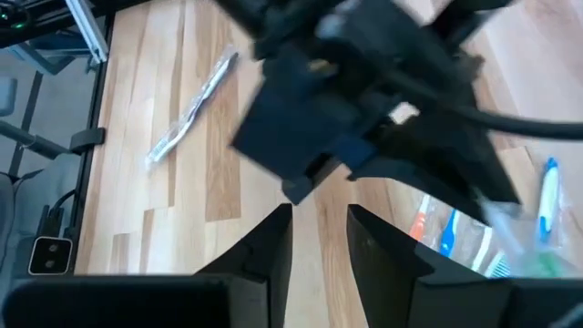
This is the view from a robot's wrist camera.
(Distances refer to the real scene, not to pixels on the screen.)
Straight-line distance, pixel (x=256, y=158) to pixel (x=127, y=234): 32.5 centimetres.
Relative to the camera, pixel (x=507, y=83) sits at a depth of 31.1 centimetres.
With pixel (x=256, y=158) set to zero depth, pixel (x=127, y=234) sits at 24.6 centimetres.
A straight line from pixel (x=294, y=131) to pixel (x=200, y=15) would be 44.1 centimetres long.
